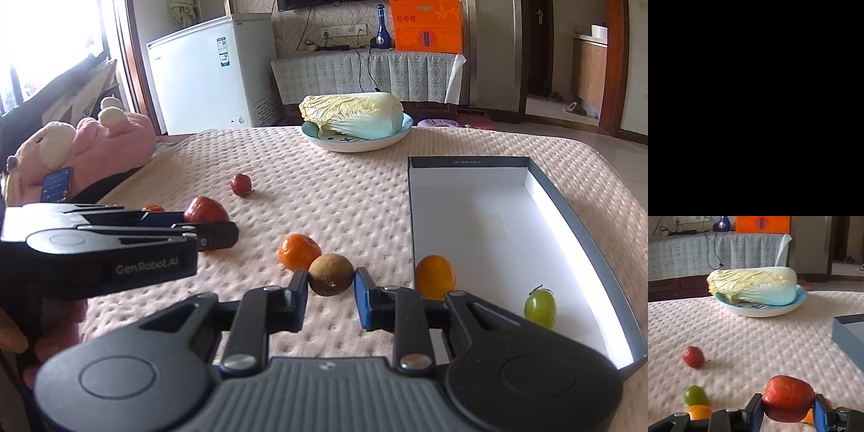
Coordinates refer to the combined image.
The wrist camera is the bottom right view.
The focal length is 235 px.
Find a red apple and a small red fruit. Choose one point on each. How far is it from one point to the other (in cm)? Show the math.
Red apple: pixel (788, 398), depth: about 14.1 cm
Small red fruit: pixel (693, 357), depth: about 30.8 cm
Difference across the image: about 13.4 cm
Depth difference = 30.8 - 14.1 = 16.7 cm
Total distance = sqrt(difference across the image^2 + depth difference^2) = sqrt(13.4^2 + 16.7^2) = 21.4 cm
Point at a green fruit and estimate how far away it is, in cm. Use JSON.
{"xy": [694, 395], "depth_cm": 24.6}
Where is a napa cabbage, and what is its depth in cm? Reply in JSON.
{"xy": [755, 288], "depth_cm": 47.1}
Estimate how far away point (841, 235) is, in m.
3.29
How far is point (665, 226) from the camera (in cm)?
173.4
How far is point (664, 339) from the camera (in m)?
0.38
